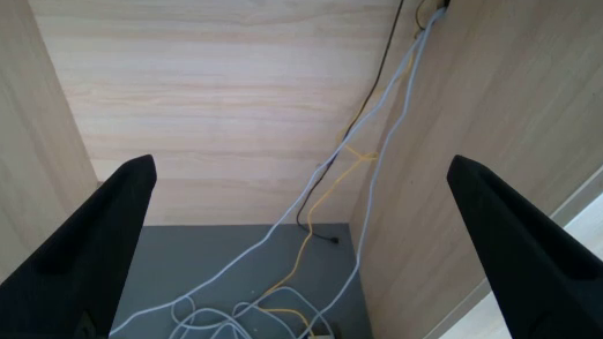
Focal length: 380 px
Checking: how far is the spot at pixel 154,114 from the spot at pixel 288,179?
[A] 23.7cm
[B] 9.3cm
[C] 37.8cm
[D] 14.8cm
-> C
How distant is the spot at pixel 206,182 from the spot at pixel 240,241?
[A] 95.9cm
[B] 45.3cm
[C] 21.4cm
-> C
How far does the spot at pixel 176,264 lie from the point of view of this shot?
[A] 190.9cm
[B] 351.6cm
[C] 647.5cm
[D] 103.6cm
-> D
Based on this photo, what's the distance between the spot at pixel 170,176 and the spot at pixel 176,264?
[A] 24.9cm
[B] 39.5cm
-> A
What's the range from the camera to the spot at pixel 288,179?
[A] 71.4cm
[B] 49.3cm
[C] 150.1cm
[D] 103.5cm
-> D
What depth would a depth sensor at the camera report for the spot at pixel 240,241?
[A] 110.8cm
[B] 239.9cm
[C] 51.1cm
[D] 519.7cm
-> A
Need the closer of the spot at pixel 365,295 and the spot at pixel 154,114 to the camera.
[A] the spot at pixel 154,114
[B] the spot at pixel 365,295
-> A
